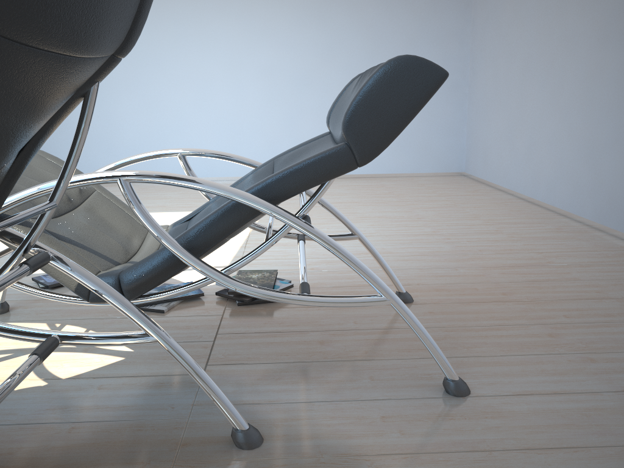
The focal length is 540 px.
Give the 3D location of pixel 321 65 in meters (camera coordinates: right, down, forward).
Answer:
(0.11, -1.88, 6.01)

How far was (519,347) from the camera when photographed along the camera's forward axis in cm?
188

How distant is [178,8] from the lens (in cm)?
583

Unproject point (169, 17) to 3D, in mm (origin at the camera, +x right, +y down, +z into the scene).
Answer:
(-1538, -2342, 5843)

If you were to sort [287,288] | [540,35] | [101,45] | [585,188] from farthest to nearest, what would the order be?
[540,35]
[585,188]
[287,288]
[101,45]

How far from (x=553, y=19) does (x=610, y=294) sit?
2629 millimetres

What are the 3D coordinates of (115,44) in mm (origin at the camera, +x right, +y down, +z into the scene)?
(-365, -353, 1005)

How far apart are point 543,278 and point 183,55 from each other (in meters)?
4.71

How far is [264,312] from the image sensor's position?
223 cm

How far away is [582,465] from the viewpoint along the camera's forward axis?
1.26m

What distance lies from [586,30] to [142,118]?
4473 mm

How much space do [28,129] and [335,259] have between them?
7.17 ft

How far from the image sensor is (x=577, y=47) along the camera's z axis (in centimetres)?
377

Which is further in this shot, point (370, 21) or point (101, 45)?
point (370, 21)

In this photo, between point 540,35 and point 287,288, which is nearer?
point 287,288

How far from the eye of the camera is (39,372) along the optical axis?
5.75 ft

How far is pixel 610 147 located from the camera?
11.2ft

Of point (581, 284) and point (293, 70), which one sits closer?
point (581, 284)

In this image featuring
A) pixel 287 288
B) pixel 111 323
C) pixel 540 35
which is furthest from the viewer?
pixel 540 35

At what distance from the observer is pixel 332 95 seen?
610cm

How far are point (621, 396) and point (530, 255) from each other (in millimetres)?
1528

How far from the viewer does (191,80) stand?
6.00m

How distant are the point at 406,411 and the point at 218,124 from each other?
16.8ft
